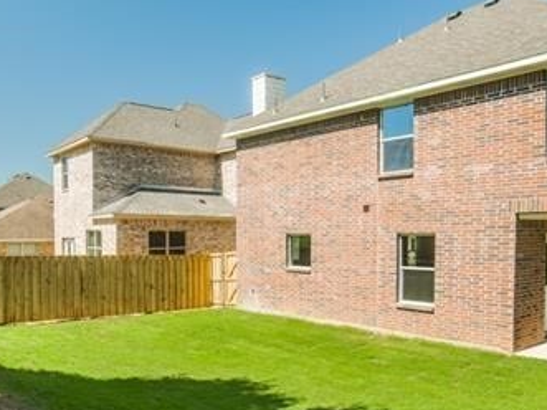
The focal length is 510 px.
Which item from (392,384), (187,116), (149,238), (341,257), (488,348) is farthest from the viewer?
(187,116)

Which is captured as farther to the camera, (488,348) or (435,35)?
(435,35)

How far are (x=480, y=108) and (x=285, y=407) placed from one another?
24.0 ft

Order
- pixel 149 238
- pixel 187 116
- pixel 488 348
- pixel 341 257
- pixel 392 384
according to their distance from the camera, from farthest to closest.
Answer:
pixel 187 116 > pixel 149 238 > pixel 341 257 > pixel 488 348 > pixel 392 384

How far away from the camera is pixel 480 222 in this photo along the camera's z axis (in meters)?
10.5

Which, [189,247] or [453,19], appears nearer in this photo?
[453,19]

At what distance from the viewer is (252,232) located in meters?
16.7

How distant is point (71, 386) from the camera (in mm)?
7697

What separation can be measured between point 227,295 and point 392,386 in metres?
10.1

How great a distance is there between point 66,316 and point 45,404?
8.84 metres

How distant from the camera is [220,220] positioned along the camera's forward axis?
71.5 ft

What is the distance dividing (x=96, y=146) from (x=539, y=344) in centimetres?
1763

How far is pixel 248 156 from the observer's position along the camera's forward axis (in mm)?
17065

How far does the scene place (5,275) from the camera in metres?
14.2

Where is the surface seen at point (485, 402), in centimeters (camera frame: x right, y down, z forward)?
(304, 283, 716)

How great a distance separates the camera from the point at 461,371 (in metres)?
8.83

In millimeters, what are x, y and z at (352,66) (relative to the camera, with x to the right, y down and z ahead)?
(2452, -4213, 15591)

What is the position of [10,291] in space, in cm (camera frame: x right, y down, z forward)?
(-705, 234, 1418)

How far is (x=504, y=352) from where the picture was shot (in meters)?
9.90

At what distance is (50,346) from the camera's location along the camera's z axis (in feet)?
36.5

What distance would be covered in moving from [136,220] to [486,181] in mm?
13439

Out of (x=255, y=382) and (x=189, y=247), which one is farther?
(x=189, y=247)

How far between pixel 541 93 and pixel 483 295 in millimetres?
4157
